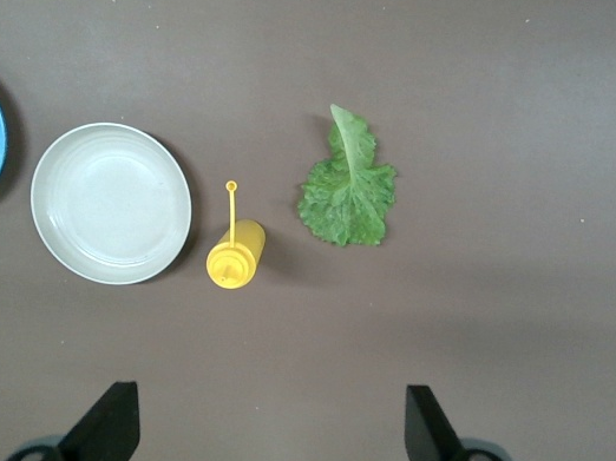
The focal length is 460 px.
[request] Locate the yellow squeeze bottle relative to the gripper fingertips. Express the answer as x, y, z in m on the camera axes x right, y up, z backward.
[reply] (-0.057, 0.033, -0.268)
[request] What would the camera-frame (x right, y up, z backward) coordinates of the leaf be, in m, if you shifted the origin to the gripper's fingertips?
[reply] (0.062, 0.104, -0.383)
